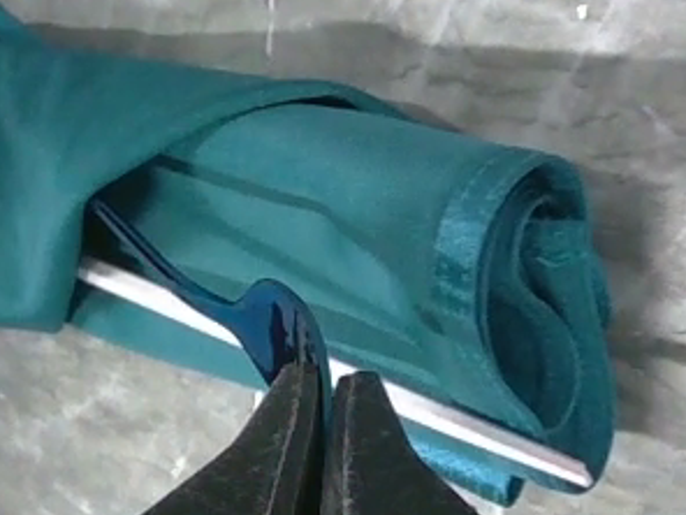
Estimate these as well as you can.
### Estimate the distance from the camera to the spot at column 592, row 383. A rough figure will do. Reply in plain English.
It's about 190 mm away.

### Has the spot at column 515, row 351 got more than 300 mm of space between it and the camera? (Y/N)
N.

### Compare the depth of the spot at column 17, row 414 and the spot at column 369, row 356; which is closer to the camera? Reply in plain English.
The spot at column 369, row 356, it seems.

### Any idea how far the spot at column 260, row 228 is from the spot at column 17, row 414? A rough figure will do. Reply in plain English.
Best guess: 196 mm.

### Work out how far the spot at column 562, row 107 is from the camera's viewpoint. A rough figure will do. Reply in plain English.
Roughly 194 mm from the viewpoint.

